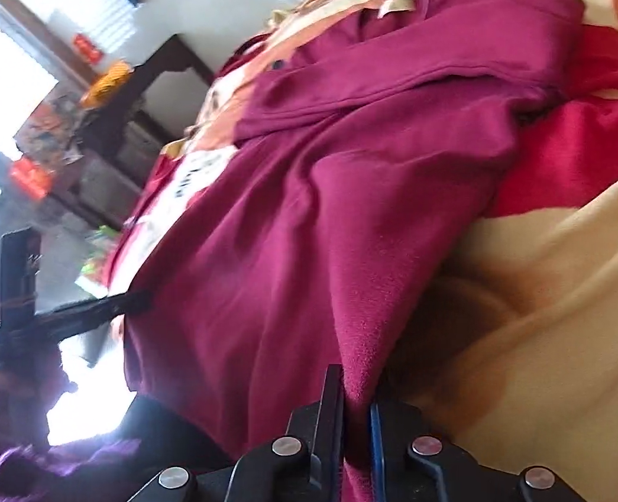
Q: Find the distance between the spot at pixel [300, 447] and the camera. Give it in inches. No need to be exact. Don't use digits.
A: Three inches.
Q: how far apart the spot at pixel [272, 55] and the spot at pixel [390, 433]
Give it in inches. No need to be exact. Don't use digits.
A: Twenty-four inches.
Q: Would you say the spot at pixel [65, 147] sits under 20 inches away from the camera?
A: No.
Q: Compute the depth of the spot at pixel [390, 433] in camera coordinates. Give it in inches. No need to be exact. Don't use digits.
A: Three inches.
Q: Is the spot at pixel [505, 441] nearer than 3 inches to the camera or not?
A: No.
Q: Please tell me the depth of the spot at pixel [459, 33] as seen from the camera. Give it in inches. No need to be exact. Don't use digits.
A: Ten inches.
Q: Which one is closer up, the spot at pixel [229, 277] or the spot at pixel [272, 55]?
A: The spot at pixel [229, 277].
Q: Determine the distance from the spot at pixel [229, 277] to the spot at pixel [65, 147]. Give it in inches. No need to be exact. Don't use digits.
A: Sixty-two inches.
